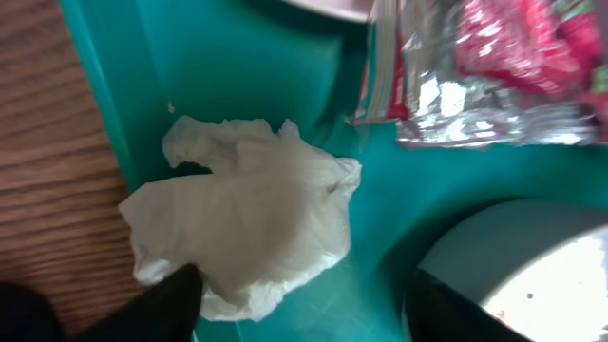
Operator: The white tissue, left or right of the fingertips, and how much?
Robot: My estimate is 1.4 centimeters to the left.
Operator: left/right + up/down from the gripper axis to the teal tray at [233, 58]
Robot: Move the gripper 2.4 centimeters to the left and 6.1 centimeters up.
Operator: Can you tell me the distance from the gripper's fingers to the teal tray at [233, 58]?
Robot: My estimate: 7.8 centimeters.
